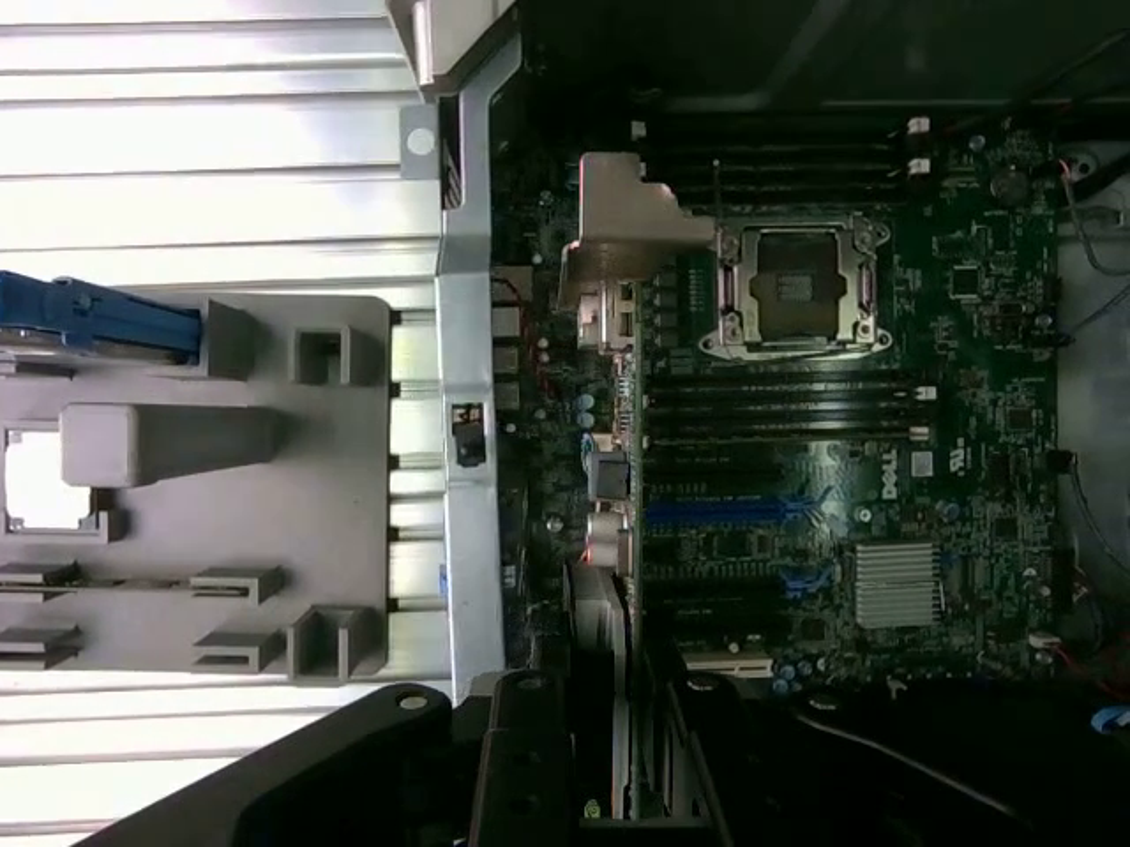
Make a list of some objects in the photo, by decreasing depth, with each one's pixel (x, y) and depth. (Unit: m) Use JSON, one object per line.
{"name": "gray plastic tray", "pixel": [279, 565], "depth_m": 0.379}
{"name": "blue plastic clip", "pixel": [797, 586], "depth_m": 0.360}
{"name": "blue plastic clip", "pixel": [1106, 720], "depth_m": 0.291}
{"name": "blue plastic clip", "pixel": [80, 314], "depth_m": 0.250}

